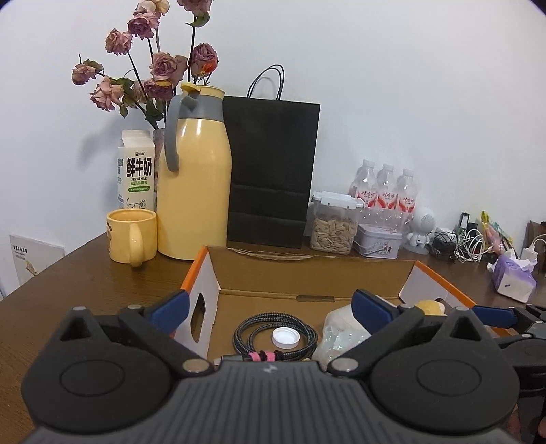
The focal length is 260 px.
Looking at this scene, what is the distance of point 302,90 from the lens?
604mm

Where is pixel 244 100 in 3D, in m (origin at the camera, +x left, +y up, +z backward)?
(0.060, 0.285, -0.518)

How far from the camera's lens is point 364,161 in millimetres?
629

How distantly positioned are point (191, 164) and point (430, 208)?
702mm

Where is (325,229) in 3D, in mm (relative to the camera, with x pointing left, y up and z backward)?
(-121, -2, -564)

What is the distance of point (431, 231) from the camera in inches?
25.47

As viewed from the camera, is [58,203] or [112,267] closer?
[112,267]

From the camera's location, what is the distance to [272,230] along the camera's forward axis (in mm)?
577

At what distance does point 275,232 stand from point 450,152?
625 millimetres

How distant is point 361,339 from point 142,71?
2.648ft

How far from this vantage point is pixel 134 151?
46.4 centimetres

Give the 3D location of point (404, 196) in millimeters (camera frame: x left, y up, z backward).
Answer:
(-369, 90, -636)

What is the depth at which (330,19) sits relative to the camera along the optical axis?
53.8cm

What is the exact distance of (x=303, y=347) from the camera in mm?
261

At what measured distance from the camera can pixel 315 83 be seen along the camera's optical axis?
598 millimetres

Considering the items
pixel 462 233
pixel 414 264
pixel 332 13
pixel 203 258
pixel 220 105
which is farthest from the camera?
pixel 462 233

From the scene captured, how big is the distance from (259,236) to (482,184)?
806mm

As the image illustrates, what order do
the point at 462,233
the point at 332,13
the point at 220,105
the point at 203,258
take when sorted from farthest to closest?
1. the point at 462,233
2. the point at 332,13
3. the point at 220,105
4. the point at 203,258

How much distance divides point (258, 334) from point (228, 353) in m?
0.047

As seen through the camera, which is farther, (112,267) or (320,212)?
(320,212)

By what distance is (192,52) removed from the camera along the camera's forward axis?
40.2cm

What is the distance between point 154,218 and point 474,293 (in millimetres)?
667

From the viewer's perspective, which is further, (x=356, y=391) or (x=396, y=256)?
(x=396, y=256)
